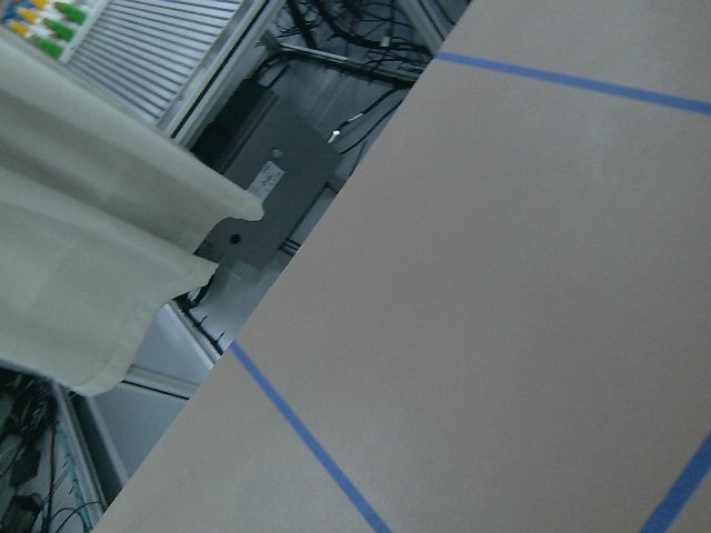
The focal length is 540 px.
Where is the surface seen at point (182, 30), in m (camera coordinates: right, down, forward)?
(-0.406, -0.436, 0.998)

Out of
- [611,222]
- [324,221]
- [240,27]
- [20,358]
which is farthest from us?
[240,27]

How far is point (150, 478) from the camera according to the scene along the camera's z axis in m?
0.549

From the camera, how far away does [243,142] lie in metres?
1.305

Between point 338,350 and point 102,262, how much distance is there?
41.3cm

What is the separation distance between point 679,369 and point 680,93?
21.3 centimetres

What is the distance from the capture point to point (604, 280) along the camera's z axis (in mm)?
388

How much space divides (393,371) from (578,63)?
0.309m

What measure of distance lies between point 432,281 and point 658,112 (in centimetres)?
22.1

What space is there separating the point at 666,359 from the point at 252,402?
1.192ft

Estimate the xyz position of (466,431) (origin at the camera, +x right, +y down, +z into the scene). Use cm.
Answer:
(4.6, 12.1, 39.8)

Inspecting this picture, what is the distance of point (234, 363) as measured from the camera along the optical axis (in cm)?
54.9

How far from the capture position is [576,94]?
1.511 ft

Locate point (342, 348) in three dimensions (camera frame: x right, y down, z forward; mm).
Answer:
(-54, 74, 490)

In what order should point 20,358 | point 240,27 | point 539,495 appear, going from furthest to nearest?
1. point 240,27
2. point 20,358
3. point 539,495

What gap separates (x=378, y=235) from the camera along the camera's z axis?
515 millimetres

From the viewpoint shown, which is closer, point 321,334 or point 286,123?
point 321,334

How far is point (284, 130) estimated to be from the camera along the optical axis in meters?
1.357

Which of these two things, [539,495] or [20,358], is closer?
[539,495]

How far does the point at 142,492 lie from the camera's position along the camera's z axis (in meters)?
0.545

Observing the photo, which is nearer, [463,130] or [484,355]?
[484,355]

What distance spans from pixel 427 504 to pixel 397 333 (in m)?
0.137

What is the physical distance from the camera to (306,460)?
0.464 meters
